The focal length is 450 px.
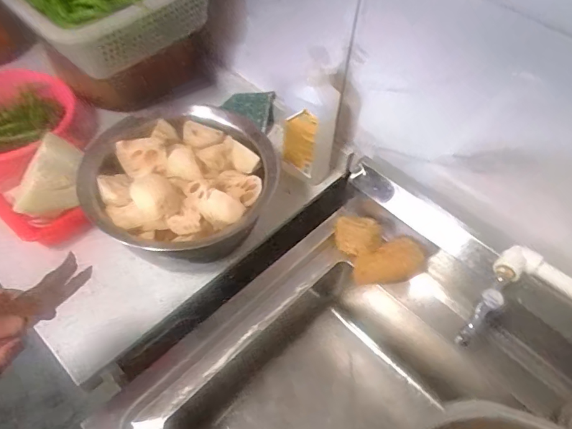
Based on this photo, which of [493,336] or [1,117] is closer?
[493,336]

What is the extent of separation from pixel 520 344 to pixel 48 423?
2.333 feet

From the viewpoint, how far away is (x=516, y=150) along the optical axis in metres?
0.704

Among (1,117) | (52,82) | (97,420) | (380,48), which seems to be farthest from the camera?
(52,82)

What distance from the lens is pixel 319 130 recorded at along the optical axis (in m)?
0.843

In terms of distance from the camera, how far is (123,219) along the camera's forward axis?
2.176 feet

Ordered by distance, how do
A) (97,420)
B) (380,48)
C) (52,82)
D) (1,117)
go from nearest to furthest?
(97,420) → (380,48) → (1,117) → (52,82)

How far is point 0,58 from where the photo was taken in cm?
93.1

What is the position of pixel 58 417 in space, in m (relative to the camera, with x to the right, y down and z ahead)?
(-0.315, 0.281, 0.621)

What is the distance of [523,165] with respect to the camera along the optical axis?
0.703m

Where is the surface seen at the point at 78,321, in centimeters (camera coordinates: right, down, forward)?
(-31.7, 16.3, 68.6)

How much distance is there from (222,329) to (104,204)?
0.867 feet

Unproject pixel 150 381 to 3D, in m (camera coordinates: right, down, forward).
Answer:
(-0.202, 0.249, 0.669)

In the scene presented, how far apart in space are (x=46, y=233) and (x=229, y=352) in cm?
36.6

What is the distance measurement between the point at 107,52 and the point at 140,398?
558 mm

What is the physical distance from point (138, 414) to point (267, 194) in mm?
366

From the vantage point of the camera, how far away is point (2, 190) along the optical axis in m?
0.764

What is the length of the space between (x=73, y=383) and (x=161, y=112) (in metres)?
0.446

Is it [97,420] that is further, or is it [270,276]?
[270,276]

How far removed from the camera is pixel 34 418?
613 mm

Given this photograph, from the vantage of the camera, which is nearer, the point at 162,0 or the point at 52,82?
the point at 162,0

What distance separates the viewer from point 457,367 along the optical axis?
846 millimetres

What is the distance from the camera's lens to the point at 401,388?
34.36 inches
